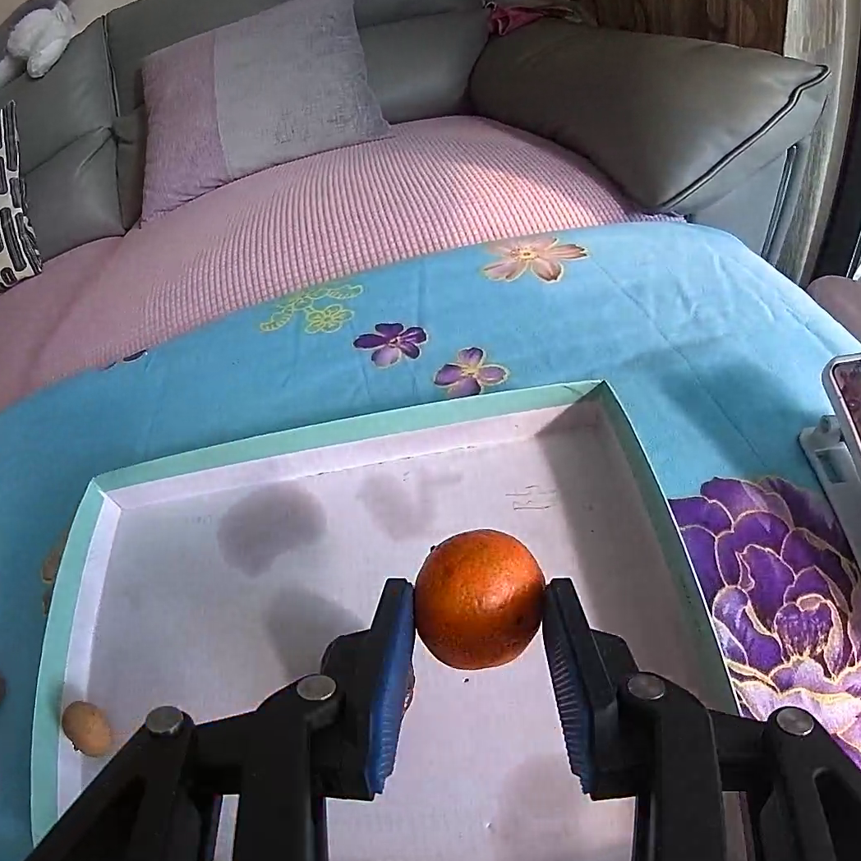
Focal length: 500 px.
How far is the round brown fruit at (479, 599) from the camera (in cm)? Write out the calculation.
True size ~ 3.5 cm
Edges: (479, 530), (479, 668)
Size in pixels = 668 - 530 = 138 px
Distance from the camera = focal length * true size / size in pixels = 500 * 3.5 / 138 = 12.7 cm
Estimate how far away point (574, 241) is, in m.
0.382
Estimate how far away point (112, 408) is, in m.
0.317
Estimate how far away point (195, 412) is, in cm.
29.9
